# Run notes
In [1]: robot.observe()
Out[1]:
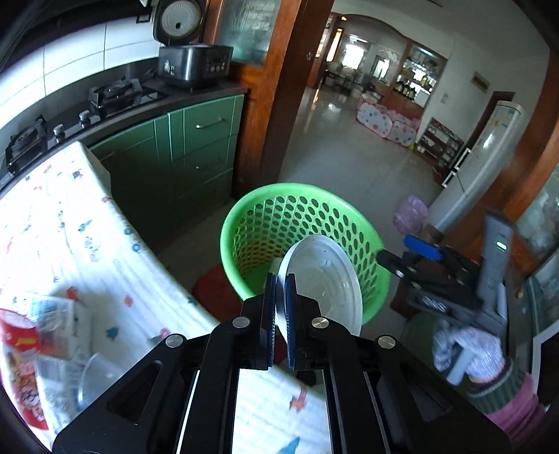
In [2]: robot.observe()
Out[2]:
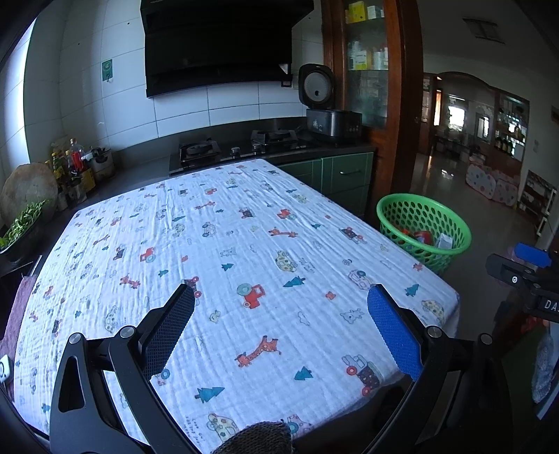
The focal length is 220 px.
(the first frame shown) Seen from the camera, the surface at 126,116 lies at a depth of 48.0 cm.
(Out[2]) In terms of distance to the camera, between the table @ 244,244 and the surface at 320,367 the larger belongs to the table @ 244,244.
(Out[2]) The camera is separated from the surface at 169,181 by 66.6 cm.
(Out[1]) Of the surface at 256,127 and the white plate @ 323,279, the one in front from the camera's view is the white plate @ 323,279.
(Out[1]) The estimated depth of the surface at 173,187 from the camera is 85.2 cm.
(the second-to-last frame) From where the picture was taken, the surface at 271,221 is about 43.1 cm away.
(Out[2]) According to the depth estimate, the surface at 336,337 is 21.5 cm from the camera.
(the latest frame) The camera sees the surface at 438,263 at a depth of 38.1 cm.
